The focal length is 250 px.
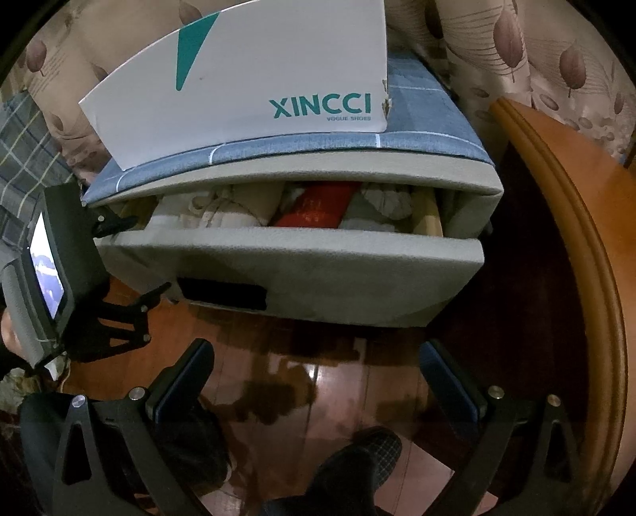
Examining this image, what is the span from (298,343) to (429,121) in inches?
19.98

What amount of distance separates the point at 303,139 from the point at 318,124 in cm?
1.5

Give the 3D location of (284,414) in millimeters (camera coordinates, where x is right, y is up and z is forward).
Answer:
(-77, -318, 472)

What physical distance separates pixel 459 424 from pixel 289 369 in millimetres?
501

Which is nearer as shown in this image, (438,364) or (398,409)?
(438,364)

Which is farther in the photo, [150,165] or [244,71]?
[150,165]

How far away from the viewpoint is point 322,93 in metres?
0.124

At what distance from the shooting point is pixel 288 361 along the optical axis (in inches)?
20.93

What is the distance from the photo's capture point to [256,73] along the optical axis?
4.49 inches

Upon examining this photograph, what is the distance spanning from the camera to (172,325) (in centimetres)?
60.3

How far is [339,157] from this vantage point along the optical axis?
0.139 m

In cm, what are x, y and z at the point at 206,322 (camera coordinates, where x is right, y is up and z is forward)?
(-30.0, -14.1, 59.9)

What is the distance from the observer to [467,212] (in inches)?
6.02

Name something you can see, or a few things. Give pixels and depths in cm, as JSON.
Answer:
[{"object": "reddish wooden floor", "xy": [350, 377], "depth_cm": 49.8}, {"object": "red folded garment", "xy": [318, 205], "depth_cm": 22.4}]

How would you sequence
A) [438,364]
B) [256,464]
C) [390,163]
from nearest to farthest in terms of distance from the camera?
[438,364] < [390,163] < [256,464]

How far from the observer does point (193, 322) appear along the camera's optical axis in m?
0.604

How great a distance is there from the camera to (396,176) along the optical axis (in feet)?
0.427

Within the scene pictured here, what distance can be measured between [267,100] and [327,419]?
544mm
